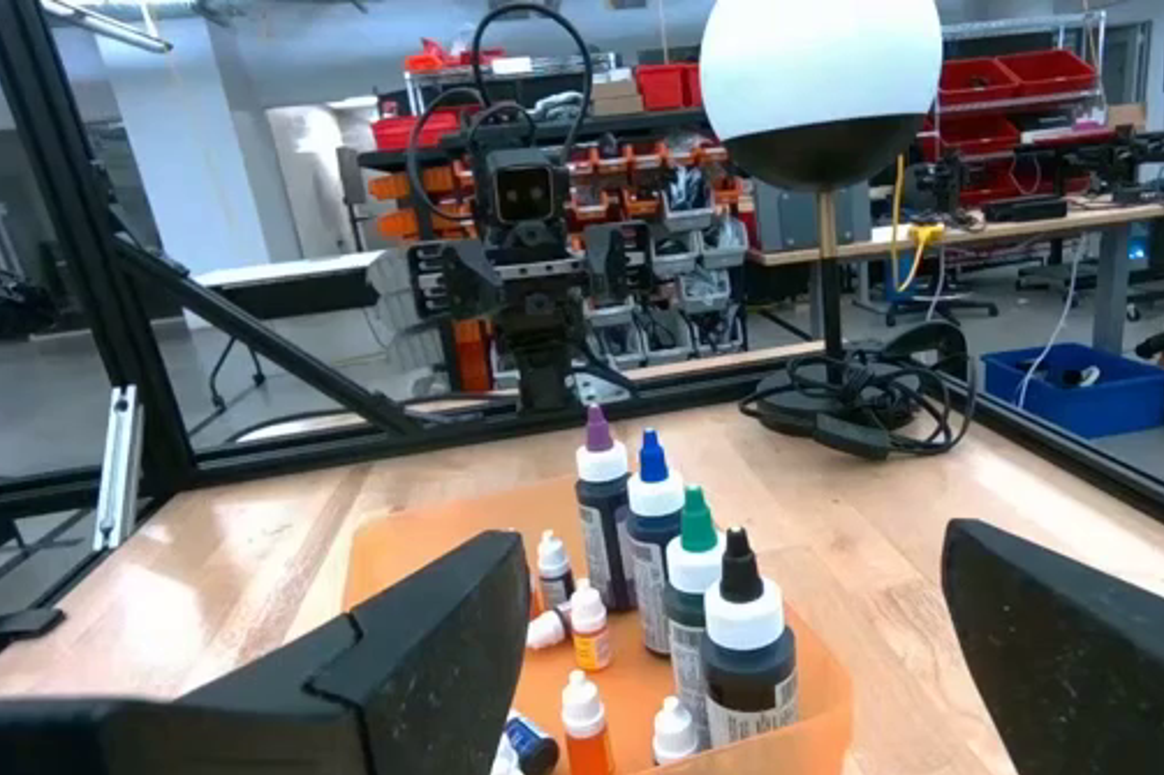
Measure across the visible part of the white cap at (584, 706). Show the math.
True size ≈ 2.4 cm
Edges: (584, 674), (584, 736)
Apparent size = 736 - 674 = 62 px
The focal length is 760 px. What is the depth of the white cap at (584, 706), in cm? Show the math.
Depth = focal length × true size / apparent size = 760 × 2.4 / 62 = 29.4 cm
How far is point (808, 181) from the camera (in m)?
0.617
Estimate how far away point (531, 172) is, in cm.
57.0
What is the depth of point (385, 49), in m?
4.308
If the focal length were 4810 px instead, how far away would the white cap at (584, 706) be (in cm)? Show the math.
Depth = focal length × true size / apparent size = 4810 × 2.4 / 62 = 186.2 cm
